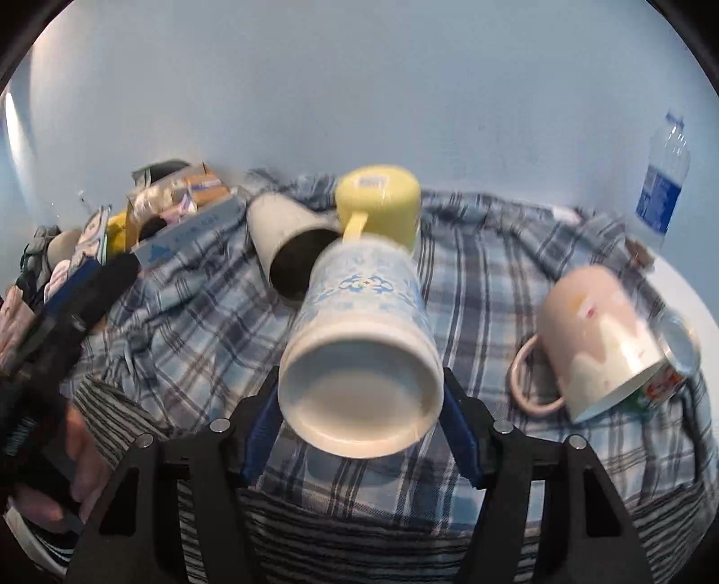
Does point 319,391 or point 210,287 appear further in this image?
point 210,287

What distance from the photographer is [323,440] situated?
0.308 feet

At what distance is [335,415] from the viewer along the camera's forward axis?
0.093 meters

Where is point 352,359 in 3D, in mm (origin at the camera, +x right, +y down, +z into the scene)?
(-2, 18, 85)

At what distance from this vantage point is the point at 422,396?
0.295ft

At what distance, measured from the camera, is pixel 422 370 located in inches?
3.35

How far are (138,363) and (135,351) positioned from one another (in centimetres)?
2.2

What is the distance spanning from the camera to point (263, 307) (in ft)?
0.928

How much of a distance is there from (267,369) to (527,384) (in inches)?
8.63

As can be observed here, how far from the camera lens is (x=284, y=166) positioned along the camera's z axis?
1.497ft

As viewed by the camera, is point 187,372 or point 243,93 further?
point 243,93

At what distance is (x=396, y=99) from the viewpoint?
32.6 centimetres

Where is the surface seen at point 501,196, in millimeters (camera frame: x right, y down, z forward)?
(235, -170, 387)

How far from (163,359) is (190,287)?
9.3cm

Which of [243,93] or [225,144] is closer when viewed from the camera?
[243,93]

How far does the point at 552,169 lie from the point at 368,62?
1.068 ft

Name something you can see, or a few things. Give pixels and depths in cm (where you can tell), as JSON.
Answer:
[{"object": "water bottle", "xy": [664, 179]}, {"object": "tin can", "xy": [678, 355]}, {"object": "plaid cloth", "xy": [485, 278], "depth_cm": 26.8}, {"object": "pink mug", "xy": [601, 341]}]

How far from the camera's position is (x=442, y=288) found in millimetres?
267
